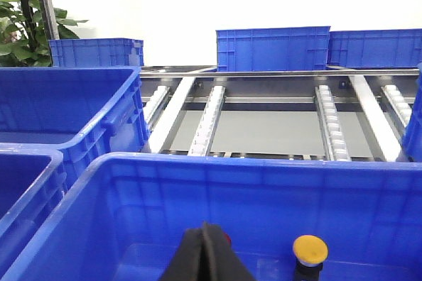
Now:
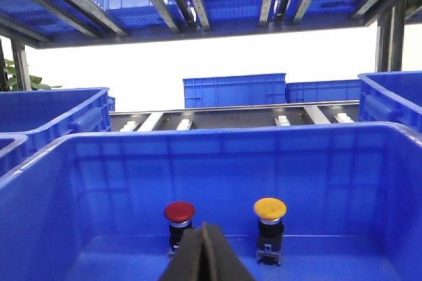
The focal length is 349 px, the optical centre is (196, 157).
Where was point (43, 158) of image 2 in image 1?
[81, 194]
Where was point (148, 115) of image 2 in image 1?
[180, 80]
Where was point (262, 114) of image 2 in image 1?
[301, 82]
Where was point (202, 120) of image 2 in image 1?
[236, 87]
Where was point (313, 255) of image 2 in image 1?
out of view
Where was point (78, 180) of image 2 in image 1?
[114, 198]
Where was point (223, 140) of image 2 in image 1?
[265, 172]
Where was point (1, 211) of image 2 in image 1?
[45, 265]
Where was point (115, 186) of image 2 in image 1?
[151, 204]
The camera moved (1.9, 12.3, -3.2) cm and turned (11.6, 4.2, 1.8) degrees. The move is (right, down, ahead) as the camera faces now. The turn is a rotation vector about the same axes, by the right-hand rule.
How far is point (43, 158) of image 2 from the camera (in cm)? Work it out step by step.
Same point in image 1: (81, 194)
Lens distortion: small
Without the rotation = (81, 194) rotated by (-11.6, -4.2, -1.8) degrees = (48, 275)
Shift in y = 275 − 158 = 117 px
Pixels from centre = 275 − 157 = 118 px
Depth = (focal length × move down − pixels from centre × move ahead) ÷ shift = (349 × 12.3 − 118 × (-3.2)) ÷ 117 = (4292.7 − (-377.6)) ÷ 117 = 4670.3 ÷ 117 = 39.9 cm
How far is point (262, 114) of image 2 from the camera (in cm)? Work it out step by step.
Same point in image 1: (301, 82)
Lens distortion: small
Without the rotation = (301, 82) rotated by (-11.6, -4.2, -1.8) degrees = (270, 152)
Shift in y = 152 − 114 = 38 px
Pixels from centre = 152 − 157 = -5 px
Depth = (focal length × move down − pixels from centre × move ahead) ÷ shift = (349 × 12.3 − (-5) × (-3.2)) ÷ 38 = (4292.7 − 16) ÷ 38 = 4276.7 ÷ 38 = 112.5 cm
